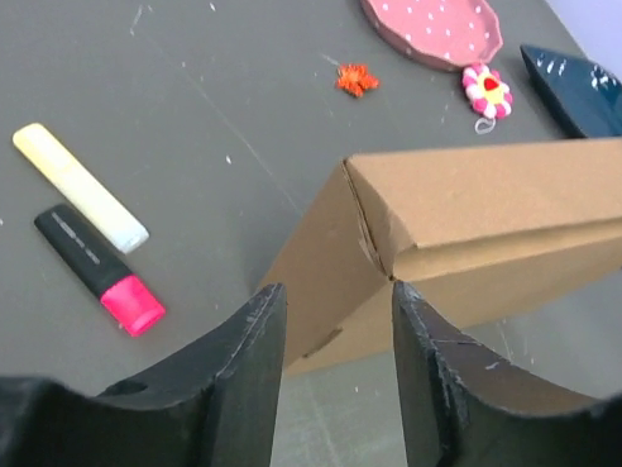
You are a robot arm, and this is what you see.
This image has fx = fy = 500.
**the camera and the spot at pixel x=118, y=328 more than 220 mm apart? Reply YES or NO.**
YES

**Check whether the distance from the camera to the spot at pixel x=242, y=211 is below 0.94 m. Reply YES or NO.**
YES

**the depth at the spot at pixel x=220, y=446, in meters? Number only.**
0.071

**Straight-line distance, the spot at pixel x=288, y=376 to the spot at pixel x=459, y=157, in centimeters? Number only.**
19.9

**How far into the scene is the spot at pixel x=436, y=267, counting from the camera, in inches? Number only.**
8.0

